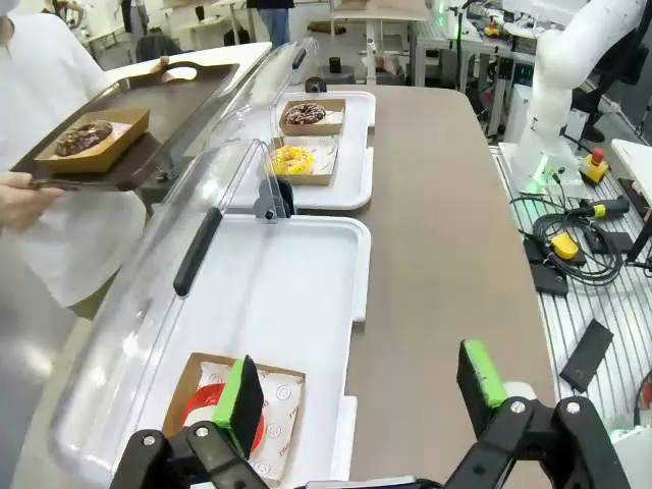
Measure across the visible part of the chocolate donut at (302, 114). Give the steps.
True size: about 8.6 cm
Edges: (287, 116), (325, 111)
Apparent size = sqrt((325 - 287)^2 + (116 - 111)^2) = 38 px
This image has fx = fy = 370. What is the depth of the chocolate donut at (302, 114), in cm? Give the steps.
Distance = focal length * true size / apparent size = 370 * 8.6 / 38 = 83.7 cm
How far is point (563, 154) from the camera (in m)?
0.79
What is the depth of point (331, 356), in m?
0.43
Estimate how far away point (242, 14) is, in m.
3.18
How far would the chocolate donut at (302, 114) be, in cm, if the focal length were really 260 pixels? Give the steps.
Distance = focal length * true size / apparent size = 260 * 8.6 / 38 = 58.8 cm
